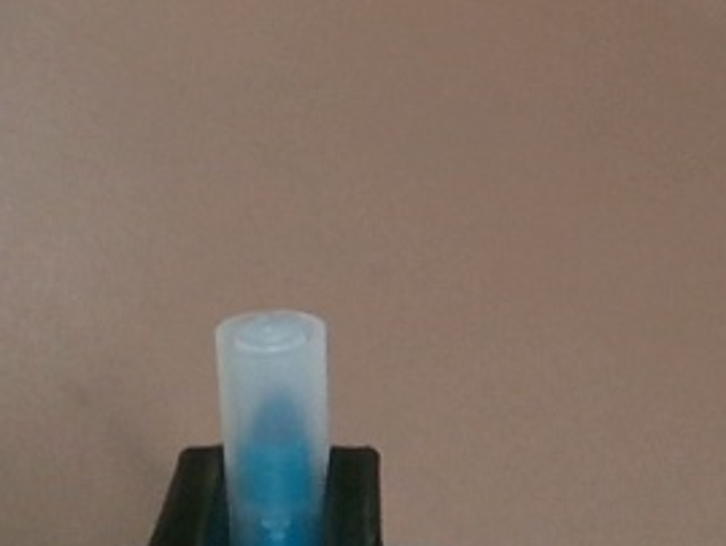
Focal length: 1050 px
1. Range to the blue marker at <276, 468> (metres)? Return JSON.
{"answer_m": 0.150}
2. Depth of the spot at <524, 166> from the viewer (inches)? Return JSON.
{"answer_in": 14.0}
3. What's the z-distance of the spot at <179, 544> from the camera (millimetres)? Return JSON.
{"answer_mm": 139}
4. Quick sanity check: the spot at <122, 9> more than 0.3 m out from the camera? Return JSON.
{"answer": true}
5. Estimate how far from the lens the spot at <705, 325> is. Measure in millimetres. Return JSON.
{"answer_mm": 329}
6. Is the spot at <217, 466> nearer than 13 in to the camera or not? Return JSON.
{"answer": true}
